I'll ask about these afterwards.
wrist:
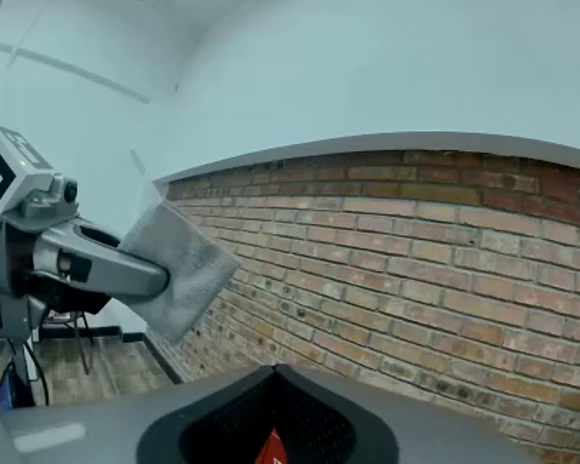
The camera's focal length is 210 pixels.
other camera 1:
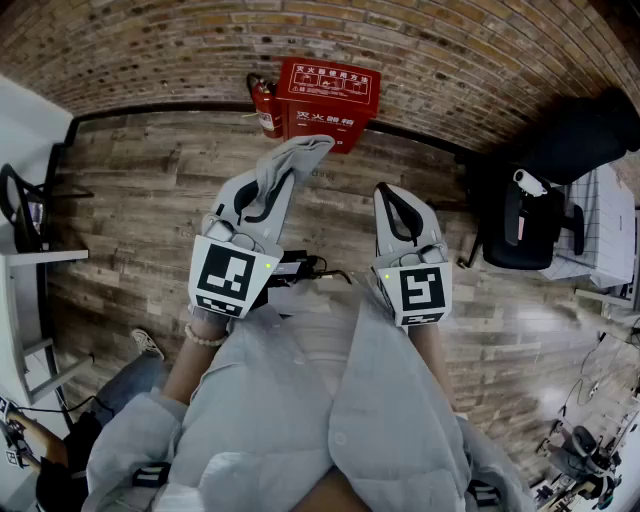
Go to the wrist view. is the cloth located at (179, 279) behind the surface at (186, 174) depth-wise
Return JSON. {"estimate": false}
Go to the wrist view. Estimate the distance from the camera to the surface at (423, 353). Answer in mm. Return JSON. {"estimate_mm": 494}
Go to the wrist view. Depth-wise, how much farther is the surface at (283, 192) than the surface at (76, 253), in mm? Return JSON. {"estimate_mm": 817}
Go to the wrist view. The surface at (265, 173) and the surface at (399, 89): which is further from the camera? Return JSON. {"estimate": "surface at (265, 173)"}
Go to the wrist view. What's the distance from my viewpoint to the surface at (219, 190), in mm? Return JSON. {"estimate_mm": 1228}
